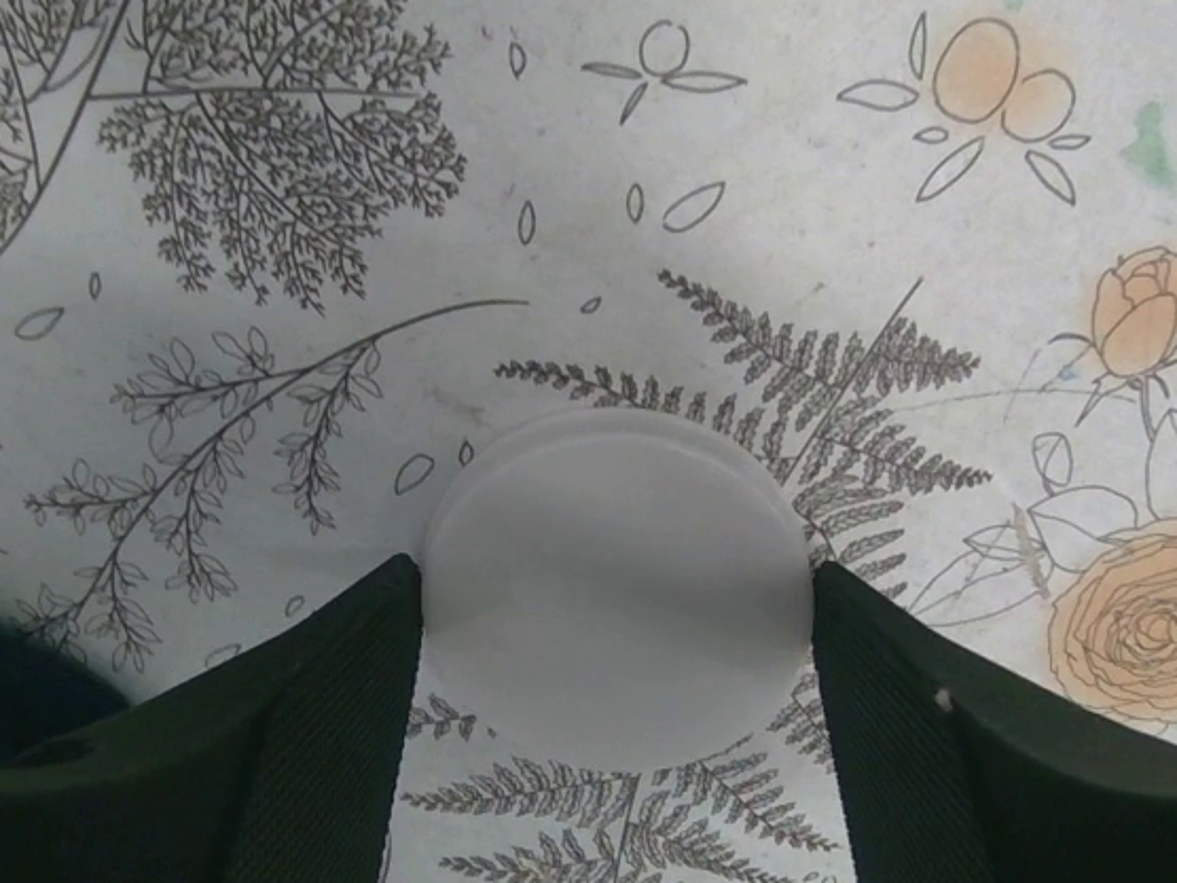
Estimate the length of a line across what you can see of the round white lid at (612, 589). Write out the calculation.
Real span ~ 5.9 cm
Edges: (424, 589), (809, 589)
Span in pixels = 809 - 424 = 385 px
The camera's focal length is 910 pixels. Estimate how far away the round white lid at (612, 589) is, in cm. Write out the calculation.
Distance = focal length * real span / span in pixels = 910 * 5.9 / 385 = 13.9 cm
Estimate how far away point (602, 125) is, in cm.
12.3
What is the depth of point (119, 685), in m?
0.162
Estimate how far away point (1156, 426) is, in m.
0.140
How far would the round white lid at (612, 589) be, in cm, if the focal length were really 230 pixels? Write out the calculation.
Distance = focal length * real span / span in pixels = 230 * 5.9 / 385 = 3.5 cm
